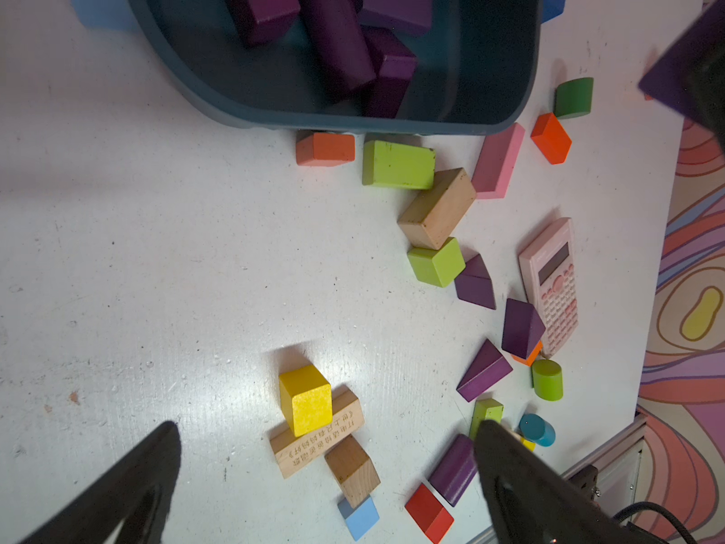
### Is it correct to say that the yellow cube located at 304,400 sits nearer to the camera than the pink calculator?
a. yes
b. no
a. yes

### If I poke the pink calculator on its left side, will it slide toward the centre of the photo?
a. no
b. yes
a. no

### Scanning the image left to right, which of the pink calculator or the yellow cube located at 304,400 would the arm reach last?
a. the pink calculator
b. the yellow cube
a. the pink calculator

### At a constant speed, which of the pink calculator or the yellow cube located at 304,400 would the camera reach later if heading straight for it?
a. the yellow cube
b. the pink calculator
b. the pink calculator

